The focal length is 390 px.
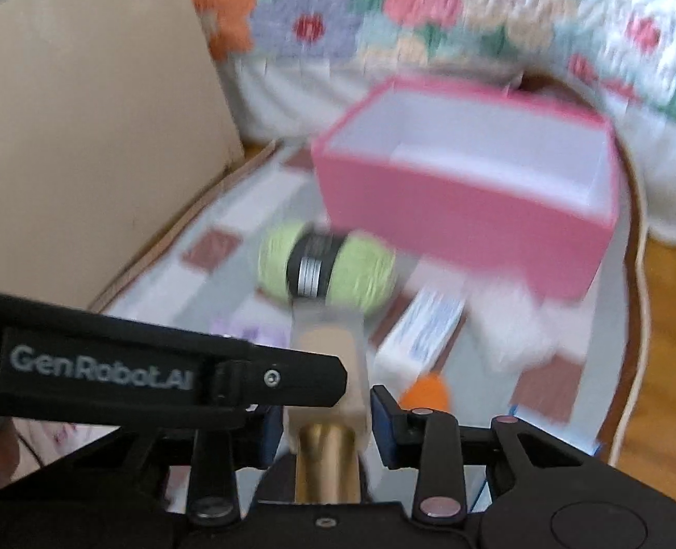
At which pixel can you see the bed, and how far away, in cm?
(486, 27), 38.9 cm

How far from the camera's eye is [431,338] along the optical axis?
11.82 inches

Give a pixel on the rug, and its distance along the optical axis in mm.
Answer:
(160, 297), 407 mm

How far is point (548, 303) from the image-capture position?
12.98 inches

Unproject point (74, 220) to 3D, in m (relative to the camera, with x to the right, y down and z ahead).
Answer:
(-0.287, -0.065, 0.350)

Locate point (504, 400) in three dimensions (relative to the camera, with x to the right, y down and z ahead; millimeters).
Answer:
(135, 99, 277)

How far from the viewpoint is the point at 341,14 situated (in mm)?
466

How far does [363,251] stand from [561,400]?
0.675ft

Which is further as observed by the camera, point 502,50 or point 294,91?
point 294,91

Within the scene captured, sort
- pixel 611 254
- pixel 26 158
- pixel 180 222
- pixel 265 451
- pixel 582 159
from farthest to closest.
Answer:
pixel 180 222, pixel 582 159, pixel 611 254, pixel 26 158, pixel 265 451

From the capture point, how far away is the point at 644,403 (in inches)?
9.74

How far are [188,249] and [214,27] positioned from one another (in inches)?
13.42

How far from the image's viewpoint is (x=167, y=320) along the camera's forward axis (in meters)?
0.383

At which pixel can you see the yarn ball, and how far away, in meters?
(328, 271), 0.287 meters

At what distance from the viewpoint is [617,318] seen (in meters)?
0.305

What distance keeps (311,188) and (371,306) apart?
9.76 inches

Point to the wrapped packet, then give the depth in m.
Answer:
[427,335], 0.303 m

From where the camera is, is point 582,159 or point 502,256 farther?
point 582,159

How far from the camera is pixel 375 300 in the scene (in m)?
0.297

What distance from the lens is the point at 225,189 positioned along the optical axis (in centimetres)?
52.8

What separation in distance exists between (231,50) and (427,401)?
0.547 meters

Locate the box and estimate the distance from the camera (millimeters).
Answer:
[466,208], 312 millimeters
